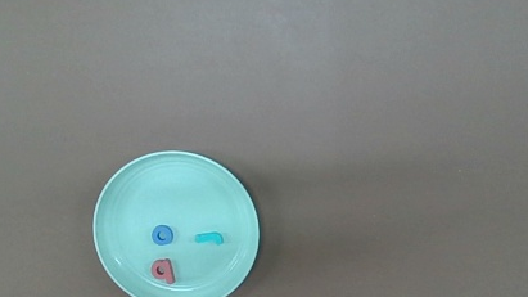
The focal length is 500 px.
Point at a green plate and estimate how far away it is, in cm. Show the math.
Location: (179, 190)
Endpoints: (94, 230), (258, 230)
Size in pixels = 258 - 94 = 164 px
Actual size ~ 19.8 cm
Depth = focal length * actual size / size in pixels = 500 * 19.8 / 164 = 60.4 cm
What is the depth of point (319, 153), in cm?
59.2
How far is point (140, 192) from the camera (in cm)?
60.3
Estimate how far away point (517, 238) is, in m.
0.605
